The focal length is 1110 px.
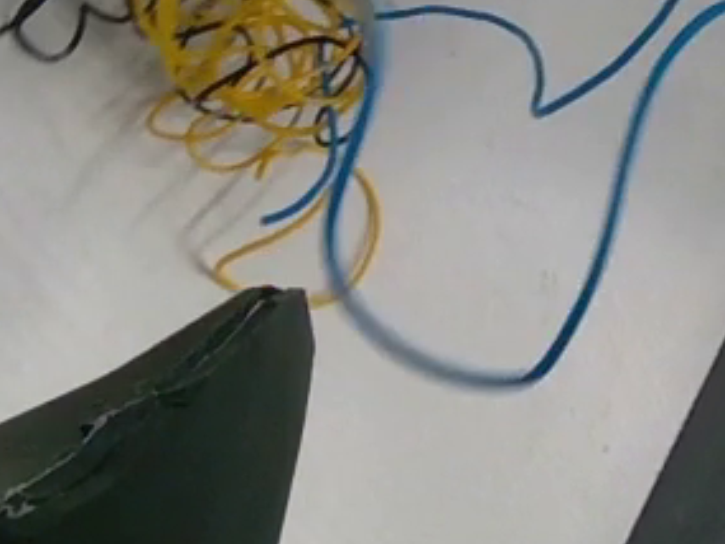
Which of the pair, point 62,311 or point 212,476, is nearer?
point 212,476

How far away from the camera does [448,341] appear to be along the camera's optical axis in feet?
1.09

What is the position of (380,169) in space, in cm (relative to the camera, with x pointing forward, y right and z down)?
(30.5, 0.6, -2.8)

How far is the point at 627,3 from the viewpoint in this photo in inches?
15.20

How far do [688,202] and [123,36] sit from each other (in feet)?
0.85

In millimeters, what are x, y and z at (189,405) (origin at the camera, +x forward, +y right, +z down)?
(107, -15, 12)

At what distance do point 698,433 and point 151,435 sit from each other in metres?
0.39

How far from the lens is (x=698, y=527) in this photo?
457 millimetres

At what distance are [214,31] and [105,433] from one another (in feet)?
0.59

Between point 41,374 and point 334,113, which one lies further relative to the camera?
point 334,113

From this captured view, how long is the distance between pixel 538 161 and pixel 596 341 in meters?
0.07

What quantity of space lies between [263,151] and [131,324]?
0.171 feet

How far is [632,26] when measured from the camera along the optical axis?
1.284 feet

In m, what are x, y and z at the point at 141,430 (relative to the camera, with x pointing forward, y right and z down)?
(0.099, -0.018, 0.013)

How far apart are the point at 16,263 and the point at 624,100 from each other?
0.23 metres

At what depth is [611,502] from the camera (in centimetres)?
40.8

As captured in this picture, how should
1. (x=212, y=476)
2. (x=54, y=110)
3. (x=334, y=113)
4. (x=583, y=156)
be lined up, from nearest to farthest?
1. (x=212, y=476)
2. (x=54, y=110)
3. (x=334, y=113)
4. (x=583, y=156)

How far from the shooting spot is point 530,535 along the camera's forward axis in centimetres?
37.1

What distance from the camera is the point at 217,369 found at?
116mm

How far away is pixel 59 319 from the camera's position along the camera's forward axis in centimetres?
24.4

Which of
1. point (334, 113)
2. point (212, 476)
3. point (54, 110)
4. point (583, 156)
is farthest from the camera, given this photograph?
point (583, 156)

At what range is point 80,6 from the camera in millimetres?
238
